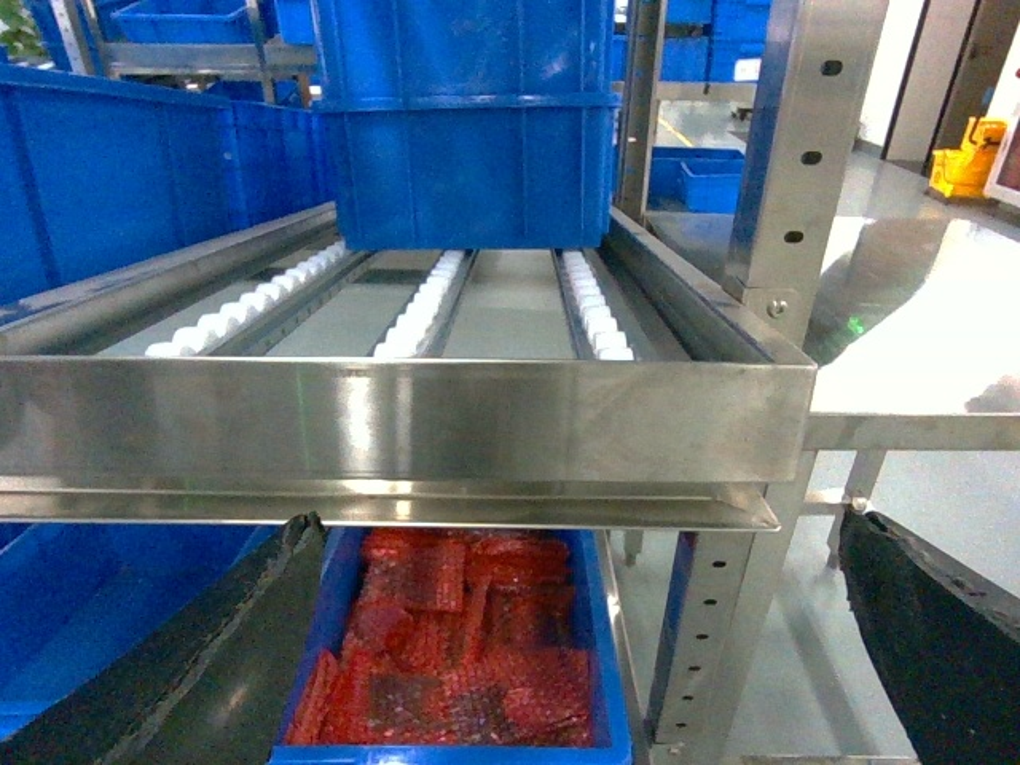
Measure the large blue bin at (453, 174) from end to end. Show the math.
Real span ≈ 31.5 cm
Edges: (337, 179), (608, 169)
Span in pixels = √((608 − 337)² + (179 − 169)²) = 271 px
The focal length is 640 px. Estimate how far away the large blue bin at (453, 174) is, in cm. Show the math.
Depth = focal length × real span ÷ span in pixels = 640 × 31.5 ÷ 271 = 74.4 cm
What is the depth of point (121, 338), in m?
0.472
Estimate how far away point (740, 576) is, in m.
0.570
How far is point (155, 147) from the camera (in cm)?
62.3
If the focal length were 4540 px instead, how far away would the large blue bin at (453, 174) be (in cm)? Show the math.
Depth = focal length × real span ÷ span in pixels = 4540 × 31.5 ÷ 271 = 527.7 cm
